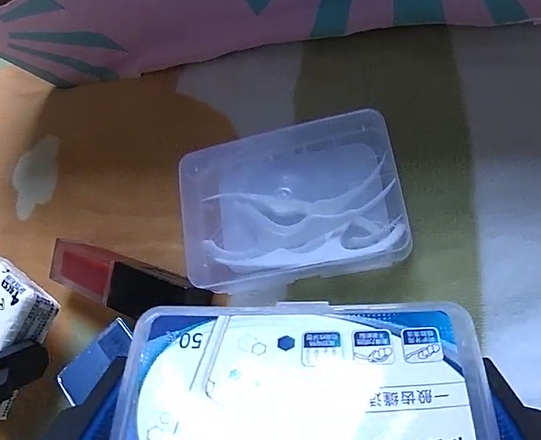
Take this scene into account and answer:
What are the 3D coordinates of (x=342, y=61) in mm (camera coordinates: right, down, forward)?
(28, -63, 164)

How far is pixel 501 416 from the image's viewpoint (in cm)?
7.8

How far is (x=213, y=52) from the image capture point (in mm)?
185

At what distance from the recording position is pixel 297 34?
171 mm

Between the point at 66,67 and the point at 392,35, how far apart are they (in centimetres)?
16.1

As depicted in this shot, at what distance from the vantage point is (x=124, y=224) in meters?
0.174

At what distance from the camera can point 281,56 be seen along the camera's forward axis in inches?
6.93

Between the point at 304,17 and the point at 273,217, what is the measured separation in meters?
0.083

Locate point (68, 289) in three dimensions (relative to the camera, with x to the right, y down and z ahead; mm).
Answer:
(-86, 28, 171)

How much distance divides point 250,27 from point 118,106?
7.7 centimetres

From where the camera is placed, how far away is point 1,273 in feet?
0.469

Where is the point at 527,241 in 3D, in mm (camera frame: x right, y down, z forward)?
(79, 6, 119)

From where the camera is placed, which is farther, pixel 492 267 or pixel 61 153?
pixel 61 153

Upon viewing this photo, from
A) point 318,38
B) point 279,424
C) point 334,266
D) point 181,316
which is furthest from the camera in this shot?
point 318,38

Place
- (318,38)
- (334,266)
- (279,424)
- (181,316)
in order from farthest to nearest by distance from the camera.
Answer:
(318,38)
(334,266)
(181,316)
(279,424)

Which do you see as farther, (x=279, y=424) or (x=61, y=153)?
(x=61, y=153)

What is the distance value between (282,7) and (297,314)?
0.399 ft

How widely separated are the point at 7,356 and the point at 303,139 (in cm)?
13.0

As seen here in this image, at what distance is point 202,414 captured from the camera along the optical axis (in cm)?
7.7

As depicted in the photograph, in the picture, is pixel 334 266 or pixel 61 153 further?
pixel 61 153

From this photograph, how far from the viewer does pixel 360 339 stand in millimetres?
85

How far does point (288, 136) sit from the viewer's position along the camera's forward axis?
0.142 metres

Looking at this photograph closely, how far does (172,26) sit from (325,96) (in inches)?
2.82
